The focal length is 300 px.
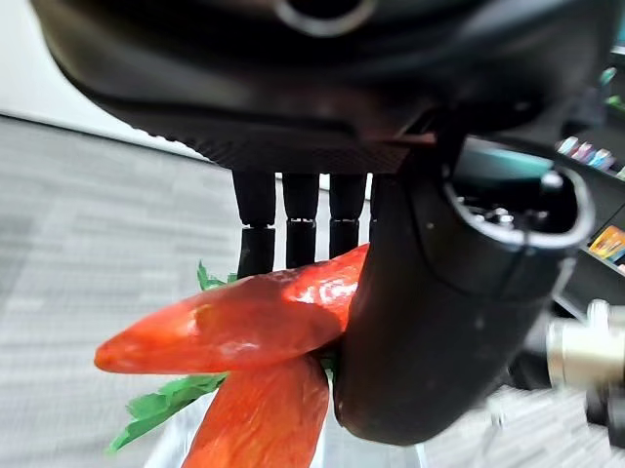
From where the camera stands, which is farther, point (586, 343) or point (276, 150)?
point (586, 343)

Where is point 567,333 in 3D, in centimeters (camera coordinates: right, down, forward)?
(21.4, 8.0, 26.4)

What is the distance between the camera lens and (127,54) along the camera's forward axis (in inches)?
1.63

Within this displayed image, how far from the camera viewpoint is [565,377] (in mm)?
253

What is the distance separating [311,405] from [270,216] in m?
0.081

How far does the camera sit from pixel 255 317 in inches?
3.42

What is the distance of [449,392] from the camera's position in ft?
0.203

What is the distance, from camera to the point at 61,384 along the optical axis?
63.8cm

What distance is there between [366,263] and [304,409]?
0.169 feet

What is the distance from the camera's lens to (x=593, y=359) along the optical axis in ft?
0.800

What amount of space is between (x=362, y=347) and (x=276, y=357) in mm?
29

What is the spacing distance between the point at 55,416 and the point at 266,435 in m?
0.789

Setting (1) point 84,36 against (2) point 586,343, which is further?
(2) point 586,343

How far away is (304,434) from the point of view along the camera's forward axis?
0.088 m

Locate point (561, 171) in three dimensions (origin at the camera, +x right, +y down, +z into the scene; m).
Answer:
(0.042, -0.013, 0.053)

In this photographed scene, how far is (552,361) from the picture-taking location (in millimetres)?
257

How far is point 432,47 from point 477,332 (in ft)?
0.152

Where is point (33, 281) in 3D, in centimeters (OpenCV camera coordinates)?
(-80.0, 10.1, 80.4)

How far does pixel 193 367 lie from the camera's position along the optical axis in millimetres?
80

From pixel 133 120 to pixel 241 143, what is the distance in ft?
0.063

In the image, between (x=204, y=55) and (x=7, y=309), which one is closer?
(x=204, y=55)

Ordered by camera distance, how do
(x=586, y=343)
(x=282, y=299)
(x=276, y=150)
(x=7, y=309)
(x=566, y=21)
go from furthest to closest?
(x=7, y=309) > (x=586, y=343) > (x=282, y=299) > (x=276, y=150) > (x=566, y=21)

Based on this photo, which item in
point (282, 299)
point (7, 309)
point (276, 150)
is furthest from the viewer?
point (7, 309)
